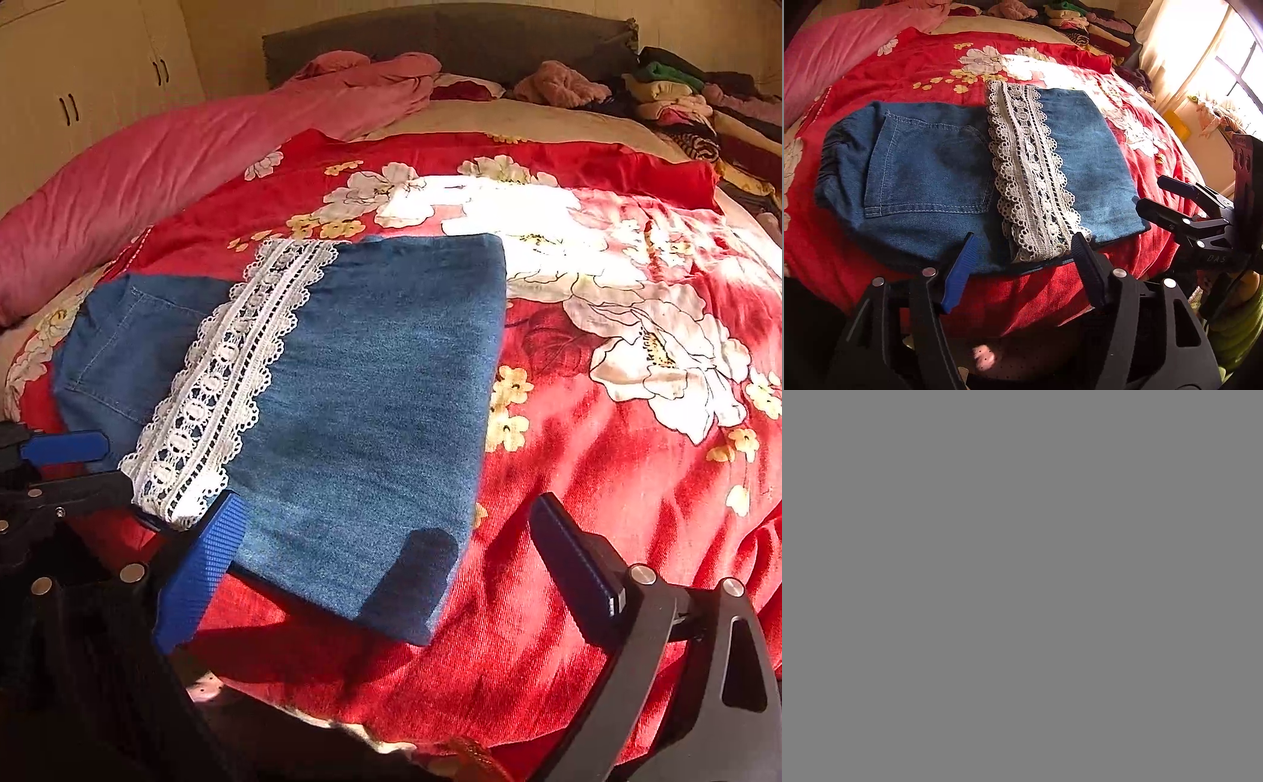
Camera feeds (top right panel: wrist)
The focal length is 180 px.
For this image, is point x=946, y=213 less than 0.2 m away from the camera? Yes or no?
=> Yes
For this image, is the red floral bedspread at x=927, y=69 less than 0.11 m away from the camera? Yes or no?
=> No
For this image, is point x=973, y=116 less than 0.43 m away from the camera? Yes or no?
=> Yes
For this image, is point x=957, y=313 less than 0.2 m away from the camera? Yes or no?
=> Yes
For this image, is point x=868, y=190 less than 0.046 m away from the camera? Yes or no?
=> No
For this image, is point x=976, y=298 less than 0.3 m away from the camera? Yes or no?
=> Yes
